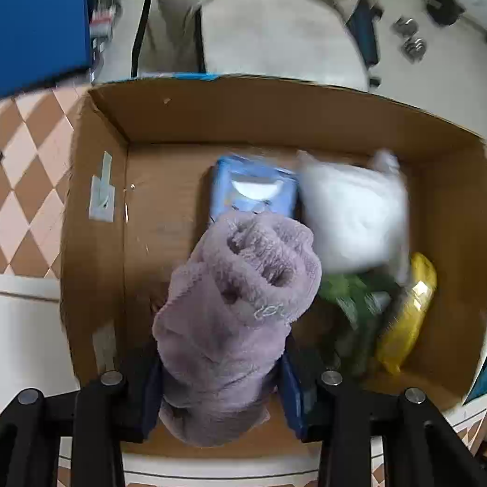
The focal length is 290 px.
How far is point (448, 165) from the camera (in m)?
0.210
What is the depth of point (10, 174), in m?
0.248
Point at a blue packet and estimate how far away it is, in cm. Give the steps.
Position in the image: (254, 185)
Endpoints: (209, 189), (297, 184)
Apparent span = √((297 - 209)² + (189 - 184)²) = 88 px
Real span ≈ 7.3 cm
Depth = focal length × real span / apparent span = 290 × 7.3 / 88 = 24.1 cm
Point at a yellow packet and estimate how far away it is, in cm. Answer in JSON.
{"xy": [409, 318], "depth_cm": 21.3}
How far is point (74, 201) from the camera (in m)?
0.153
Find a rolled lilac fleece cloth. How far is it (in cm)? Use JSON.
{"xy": [240, 295], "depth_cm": 8.0}
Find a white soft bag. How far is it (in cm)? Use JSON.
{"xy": [352, 215], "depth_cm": 20.6}
